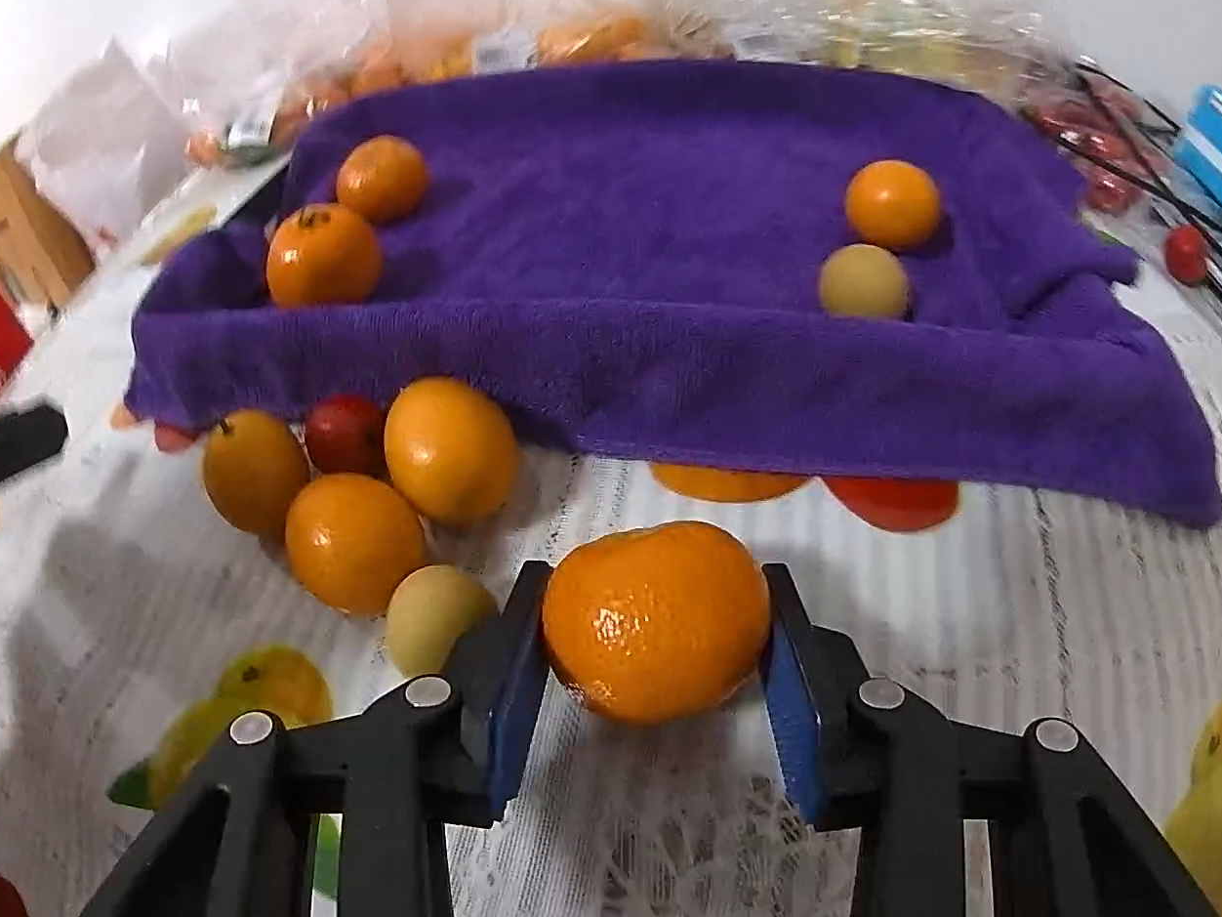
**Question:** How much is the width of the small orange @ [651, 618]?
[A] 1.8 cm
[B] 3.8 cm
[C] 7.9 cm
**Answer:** B

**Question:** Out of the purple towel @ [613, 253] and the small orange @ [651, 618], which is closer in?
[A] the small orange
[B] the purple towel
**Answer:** A

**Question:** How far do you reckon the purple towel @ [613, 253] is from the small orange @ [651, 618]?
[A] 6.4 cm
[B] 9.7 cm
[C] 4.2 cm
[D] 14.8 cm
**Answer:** D

